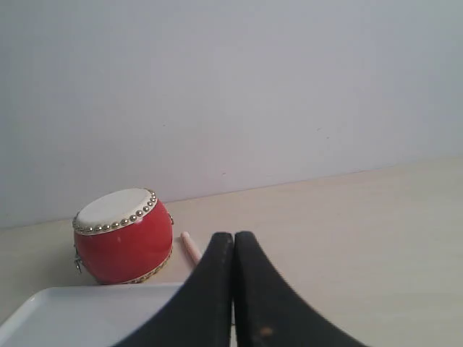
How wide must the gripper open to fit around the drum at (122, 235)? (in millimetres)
approx. 140mm

